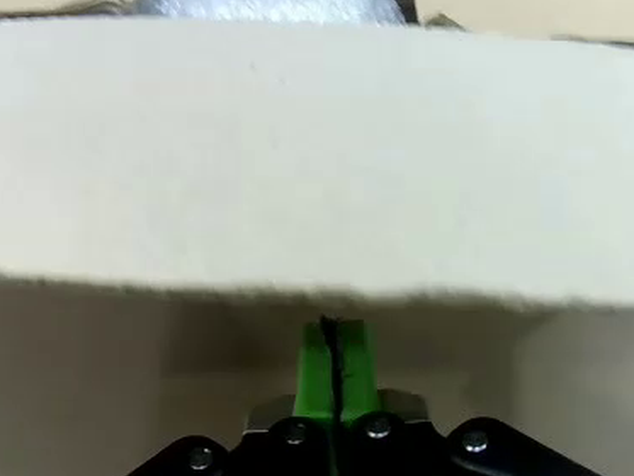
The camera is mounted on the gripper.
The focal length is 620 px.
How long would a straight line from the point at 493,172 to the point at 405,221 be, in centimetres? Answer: It comes to 2.6 cm.
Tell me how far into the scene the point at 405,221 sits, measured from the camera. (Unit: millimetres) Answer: The depth is 101 mm.
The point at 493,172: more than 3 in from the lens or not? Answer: Yep
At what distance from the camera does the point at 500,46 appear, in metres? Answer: Approximately 0.177 m.
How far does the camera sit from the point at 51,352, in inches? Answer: Approximately 8.6 in.
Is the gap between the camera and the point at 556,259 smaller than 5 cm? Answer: Nope
